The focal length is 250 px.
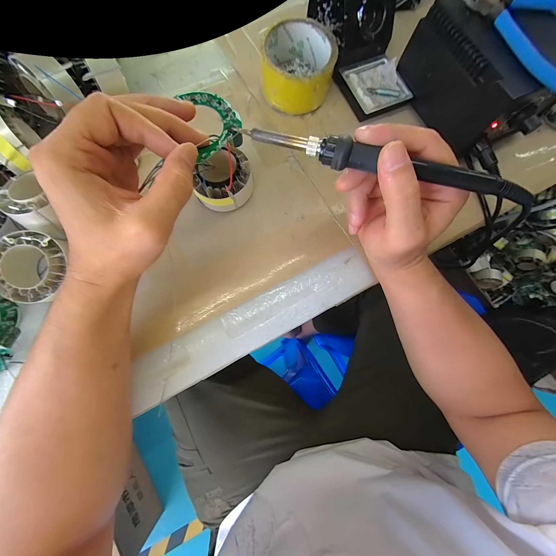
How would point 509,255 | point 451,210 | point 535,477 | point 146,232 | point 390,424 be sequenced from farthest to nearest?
point 509,255 → point 390,424 → point 535,477 → point 451,210 → point 146,232

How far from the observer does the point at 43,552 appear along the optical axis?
0.172 metres

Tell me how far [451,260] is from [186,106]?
0.678 metres

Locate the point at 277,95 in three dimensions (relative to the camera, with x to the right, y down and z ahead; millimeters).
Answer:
(-1, -216, 292)

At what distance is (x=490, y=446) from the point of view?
262mm

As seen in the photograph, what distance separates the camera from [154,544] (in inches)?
33.65

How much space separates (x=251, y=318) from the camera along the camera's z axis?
10.43 inches

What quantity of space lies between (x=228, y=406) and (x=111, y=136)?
1.273 ft

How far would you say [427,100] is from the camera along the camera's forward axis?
0.962 ft

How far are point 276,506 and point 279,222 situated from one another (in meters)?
0.345

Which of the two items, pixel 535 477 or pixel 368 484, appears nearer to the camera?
pixel 535 477

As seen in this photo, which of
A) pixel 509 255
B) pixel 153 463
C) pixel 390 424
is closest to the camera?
pixel 390 424

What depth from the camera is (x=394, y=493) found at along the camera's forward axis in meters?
0.285

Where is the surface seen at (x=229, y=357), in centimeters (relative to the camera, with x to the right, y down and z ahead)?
(-5.1, 8.3, 26.0)

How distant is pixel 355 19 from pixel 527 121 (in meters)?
0.212

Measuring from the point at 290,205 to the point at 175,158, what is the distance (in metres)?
0.154

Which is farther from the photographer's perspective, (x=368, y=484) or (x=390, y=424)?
(x=390, y=424)

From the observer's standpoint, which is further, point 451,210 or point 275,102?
point 275,102

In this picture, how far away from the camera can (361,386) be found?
43.1 centimetres

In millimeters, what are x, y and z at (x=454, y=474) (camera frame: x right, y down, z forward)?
(262, 293, 367)

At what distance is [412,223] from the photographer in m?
0.167

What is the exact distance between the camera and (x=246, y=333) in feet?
0.860

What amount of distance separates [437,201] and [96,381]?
0.286 m
